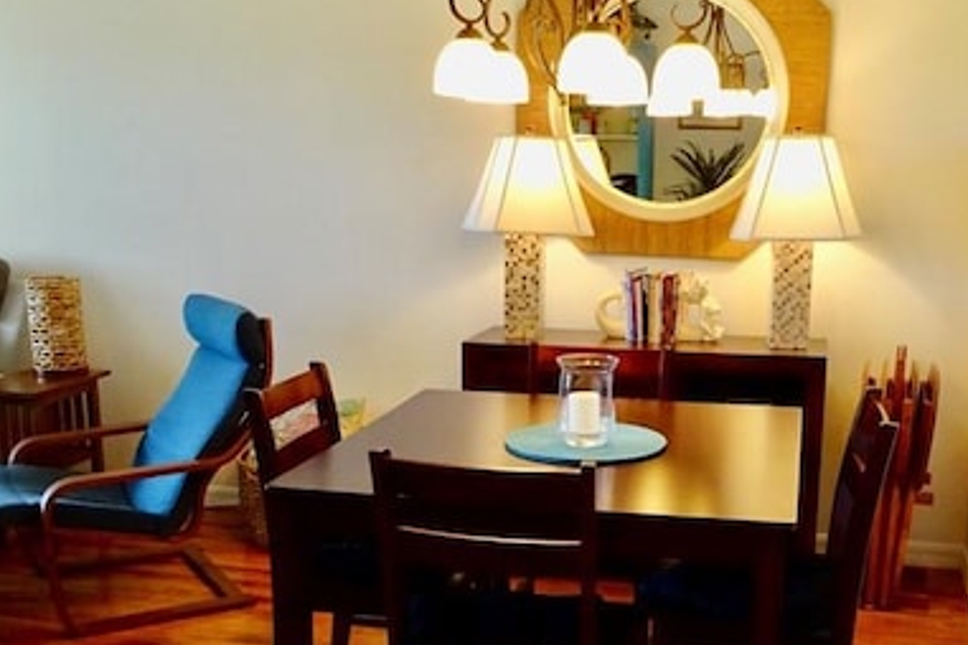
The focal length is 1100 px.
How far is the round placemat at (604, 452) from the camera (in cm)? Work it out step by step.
Edges: (504, 445), (667, 443)
Real size ≈ 36.3 cm
Apparent size = √((667 − 504)² + (445 − 443)²) = 163 px
Distance from the camera = focal length × real size / apparent size = 1100 × 36.3 / 163 = 245.0 cm
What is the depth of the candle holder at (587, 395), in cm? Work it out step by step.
Edges: (586, 352), (586, 449)
Real size ≈ 21.8 cm
Apparent size = 449 − 352 = 97 px
Distance from the camera = focal length × real size / apparent size = 1100 × 21.8 / 97 = 247.2 cm
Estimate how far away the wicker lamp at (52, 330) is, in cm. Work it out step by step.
Edges: (51, 274), (60, 373)
Real size ≈ 37.0 cm
Apparent size = √((60 − 51)² + (373 − 274)²) = 99 px
Distance from the camera = focal length × real size / apparent size = 1100 × 37.0 / 99 = 411.1 cm
